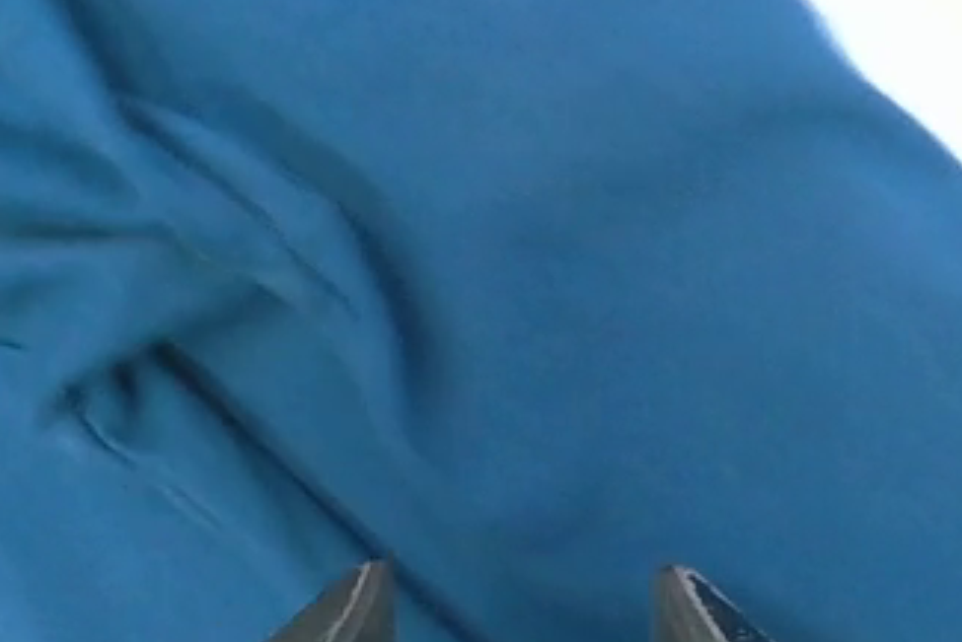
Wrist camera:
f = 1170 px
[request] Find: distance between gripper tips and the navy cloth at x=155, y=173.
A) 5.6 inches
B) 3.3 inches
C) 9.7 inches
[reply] B
